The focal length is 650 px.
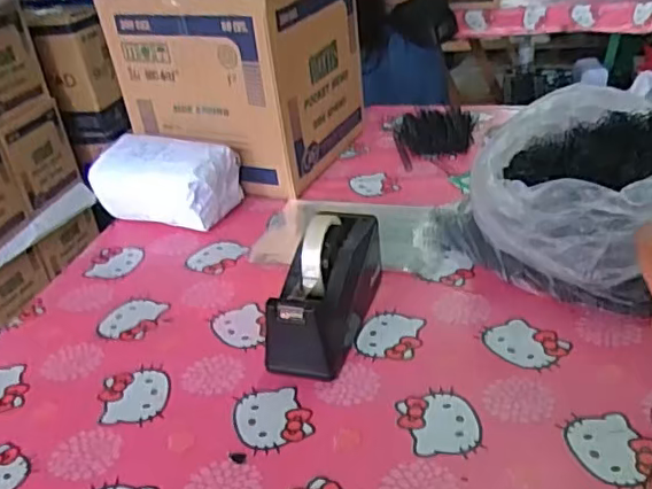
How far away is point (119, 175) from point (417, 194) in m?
0.454

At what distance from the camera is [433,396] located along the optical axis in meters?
0.626

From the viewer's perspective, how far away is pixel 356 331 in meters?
0.728

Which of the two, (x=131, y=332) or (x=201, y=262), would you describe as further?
(x=201, y=262)

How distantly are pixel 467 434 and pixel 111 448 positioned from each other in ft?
1.118

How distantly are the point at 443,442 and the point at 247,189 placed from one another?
1.968 feet

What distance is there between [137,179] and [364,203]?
343mm

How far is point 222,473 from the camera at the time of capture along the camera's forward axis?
57.6 centimetres

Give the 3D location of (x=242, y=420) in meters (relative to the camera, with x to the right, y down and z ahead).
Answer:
(-0.081, 0.174, 0.632)

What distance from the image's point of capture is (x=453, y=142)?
1.146 meters

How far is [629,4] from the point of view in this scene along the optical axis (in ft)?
6.781

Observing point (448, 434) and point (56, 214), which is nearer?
point (448, 434)

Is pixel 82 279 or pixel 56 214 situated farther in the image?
pixel 56 214

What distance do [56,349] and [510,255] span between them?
0.549 metres

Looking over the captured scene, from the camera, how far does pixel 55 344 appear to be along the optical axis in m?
0.782

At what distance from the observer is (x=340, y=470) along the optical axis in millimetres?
562

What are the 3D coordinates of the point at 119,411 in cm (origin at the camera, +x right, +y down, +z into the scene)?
(-20.9, 17.2, 66.8)

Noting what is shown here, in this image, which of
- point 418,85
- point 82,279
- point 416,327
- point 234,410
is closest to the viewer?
point 234,410

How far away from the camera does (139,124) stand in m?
1.116

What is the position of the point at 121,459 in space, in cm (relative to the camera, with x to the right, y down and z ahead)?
(-19.3, 20.5, 61.4)

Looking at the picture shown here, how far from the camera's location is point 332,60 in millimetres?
1116

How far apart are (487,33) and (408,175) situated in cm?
125.5

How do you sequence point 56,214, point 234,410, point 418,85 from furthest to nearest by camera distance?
point 56,214
point 418,85
point 234,410
